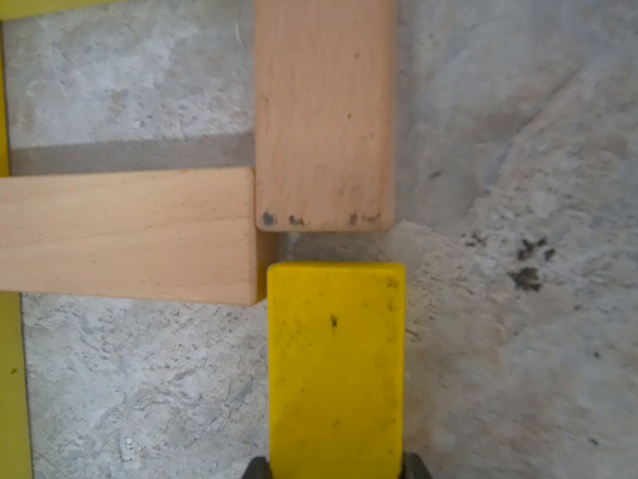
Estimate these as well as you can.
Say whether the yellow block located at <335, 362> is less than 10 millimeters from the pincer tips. No.
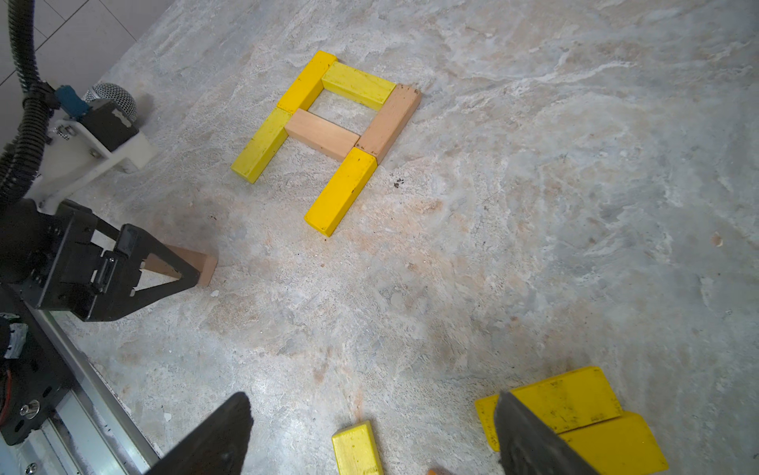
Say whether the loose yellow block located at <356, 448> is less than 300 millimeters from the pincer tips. Yes.
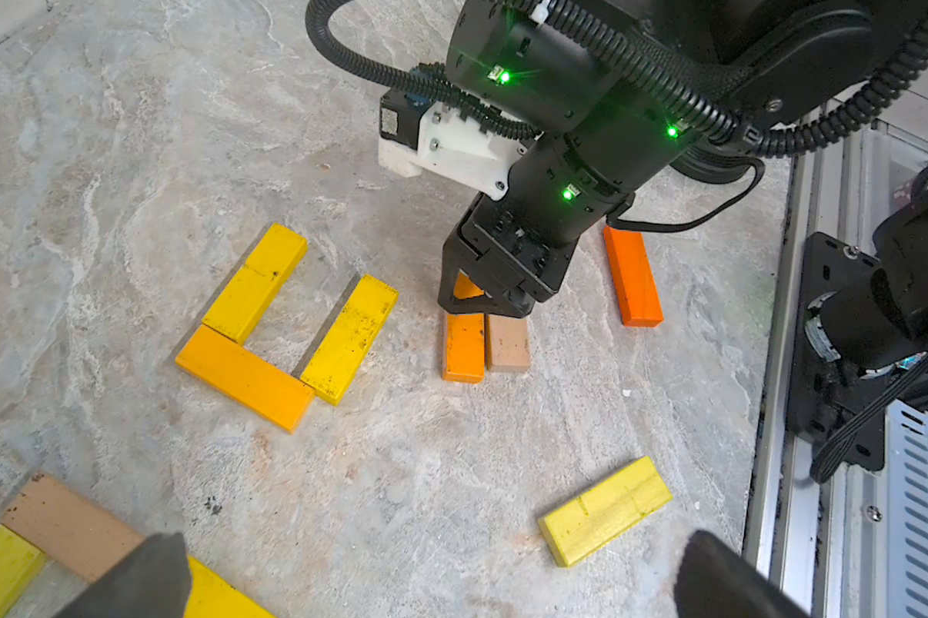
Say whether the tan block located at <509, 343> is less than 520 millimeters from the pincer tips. Yes.
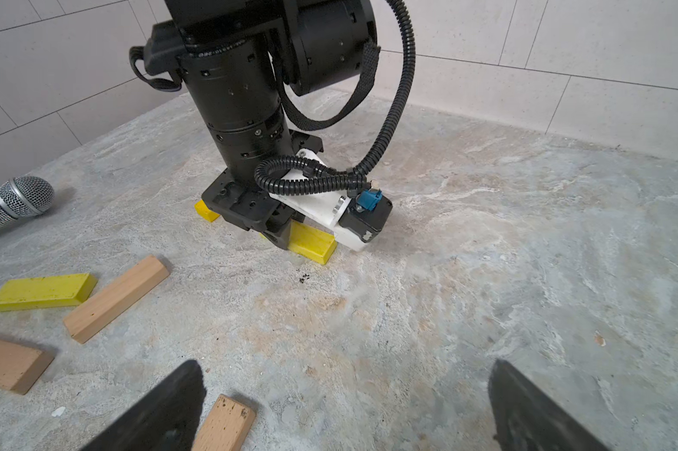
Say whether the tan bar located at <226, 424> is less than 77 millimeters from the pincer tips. No.
